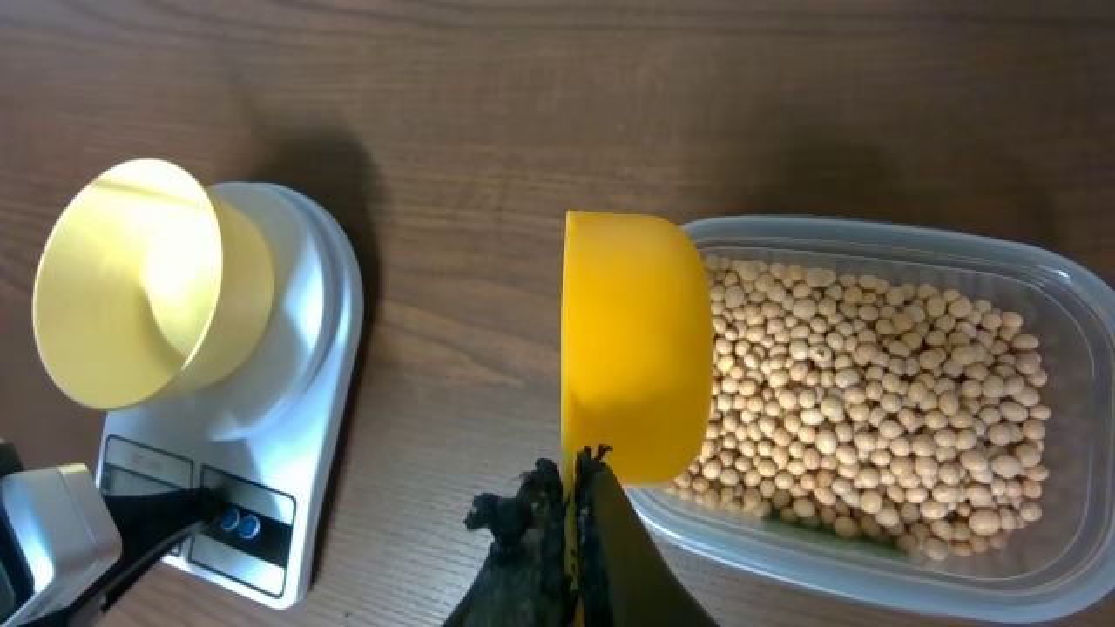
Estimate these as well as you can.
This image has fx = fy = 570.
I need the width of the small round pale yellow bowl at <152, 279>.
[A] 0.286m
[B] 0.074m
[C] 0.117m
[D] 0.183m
[C] 0.117m
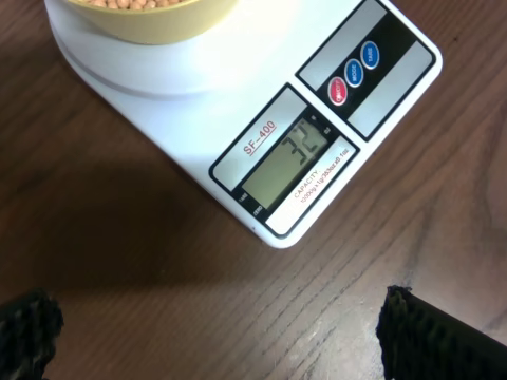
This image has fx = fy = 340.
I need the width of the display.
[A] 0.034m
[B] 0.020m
[B] 0.020m
